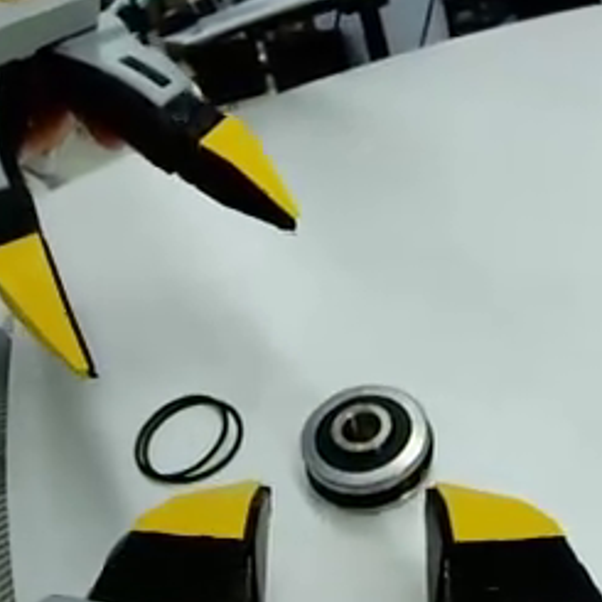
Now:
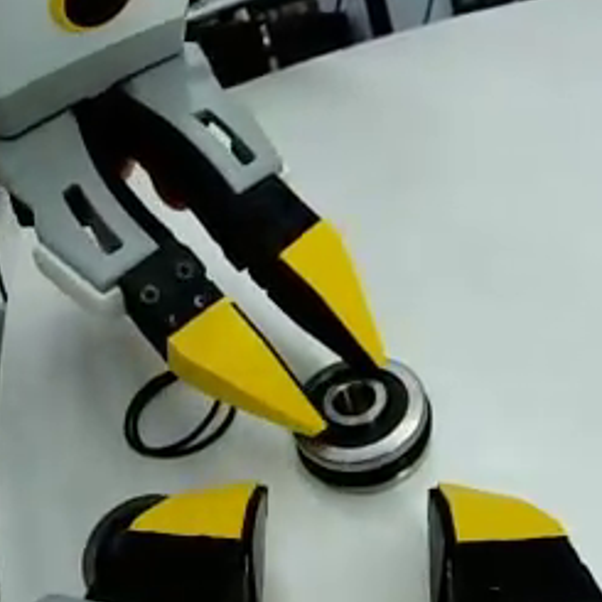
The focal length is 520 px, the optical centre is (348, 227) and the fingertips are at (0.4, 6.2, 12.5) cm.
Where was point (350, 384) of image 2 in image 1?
[356, 411]
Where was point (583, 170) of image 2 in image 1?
[576, 196]
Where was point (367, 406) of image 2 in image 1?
[372, 433]
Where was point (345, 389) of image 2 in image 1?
[352, 416]
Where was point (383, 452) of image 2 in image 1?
[388, 476]
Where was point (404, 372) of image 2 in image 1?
[406, 400]
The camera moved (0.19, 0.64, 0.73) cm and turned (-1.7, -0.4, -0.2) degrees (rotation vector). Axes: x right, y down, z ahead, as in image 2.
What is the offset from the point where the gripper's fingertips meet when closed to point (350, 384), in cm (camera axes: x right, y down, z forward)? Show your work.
In image 1: (356, 411)
Lens distortion: too large to triangulate
Depth by eye ~ 15.4 cm
Right of the camera ~ 0.0 cm
Down from the camera ~ 4.8 cm
From the fingertips = (right, down, depth) - fingertips = (0.0, 4.8, 15.4) - (0.4, 6.2, 12.5) = (-0.4, -1.4, 2.9) cm
If I closed now, would that point be between the fingertips? no
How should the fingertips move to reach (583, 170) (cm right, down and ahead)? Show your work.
In image 1: (576, 196)
Lens distortion: too large to triangulate
Depth by eye ~ 27.7 cm
Right of the camera ~ 13.5 cm
Down from the camera ~ -3.3 cm
From the fingertips = (right, down, depth) - fingertips = (13.5, -3.3, 27.7) - (0.4, 6.2, 12.5) = (13.1, -9.5, 15.2) cm
If I closed now, would that point be between the fingertips? no
